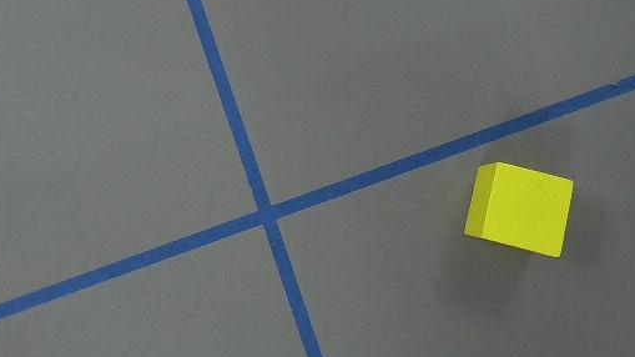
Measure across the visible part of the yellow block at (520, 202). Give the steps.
Physical span ≈ 4.8 cm
Endpoints: (510, 245), (529, 170)
Span in the image = sqrt((529 - 510)^2 + (245 - 170)^2) = 77 px
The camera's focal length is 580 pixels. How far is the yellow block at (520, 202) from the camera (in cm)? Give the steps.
Depth = focal length * physical span / span in the image = 580 * 4.8 / 77 = 36.2 cm
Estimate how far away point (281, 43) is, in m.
0.43
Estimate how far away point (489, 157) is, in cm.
41.6
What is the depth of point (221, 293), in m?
0.41
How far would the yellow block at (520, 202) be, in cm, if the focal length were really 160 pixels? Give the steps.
Depth = focal length * physical span / span in the image = 160 * 4.8 / 77 = 10.0 cm
